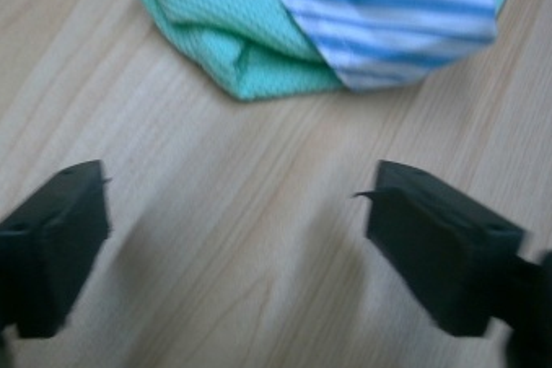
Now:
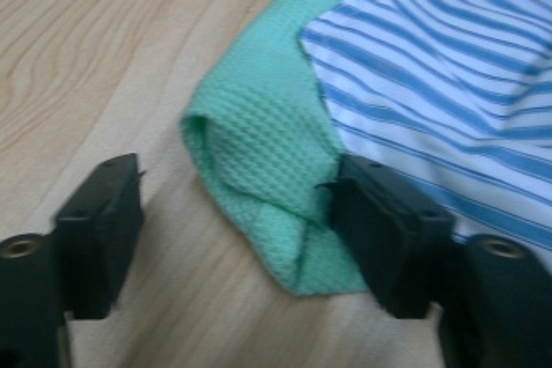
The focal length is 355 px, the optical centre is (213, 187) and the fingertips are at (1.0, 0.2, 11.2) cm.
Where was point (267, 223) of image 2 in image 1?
[214, 43]
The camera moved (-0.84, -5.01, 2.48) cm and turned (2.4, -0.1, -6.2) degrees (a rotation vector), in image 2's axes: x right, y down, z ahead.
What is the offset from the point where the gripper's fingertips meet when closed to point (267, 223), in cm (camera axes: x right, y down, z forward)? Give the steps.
Same point in image 1: (214, 43)
Lens distortion: small
Corrected for the turn = (214, 43) rotated by (-2.4, 0.1, 6.2) degrees = (229, 61)
Parallax in y = 61 - 223 = -162 px
Pixels from centre = 61 - 187 = -126 px
Depth = (focal length * move down - pixels from centre * move ahead) / parallax = (355 * (-5.01) - (-126) * 2.48) / (-162) = (-1778.55 - (-312.48)) / (-162) = -1466.07 / (-162) = 9.0 cm
Right of the camera = (x - centre x) * depth / focal length = (267 - 213) * 9.0 / 355 = 1.4 cm
Down from the camera = (y - centre y) * depth / focal length = (223 - 187) * 9.0 / 355 = 0.9 cm
Offset = (right, down, depth) - fingertips = (1.4, 0.9, 9.0) - (1.0, 0.2, 11.2) = (0.4, 0.7, -2.2) cm
Between the fingers? yes
